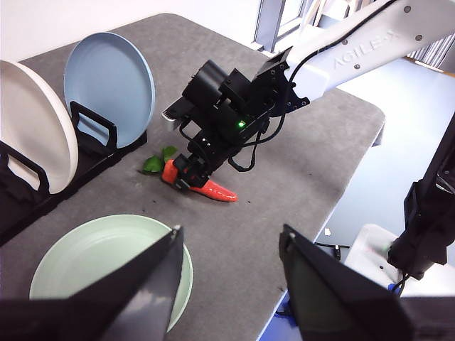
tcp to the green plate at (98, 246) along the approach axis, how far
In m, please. 0.287 m.
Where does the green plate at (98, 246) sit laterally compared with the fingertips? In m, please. Just about 0.195 m to the left.
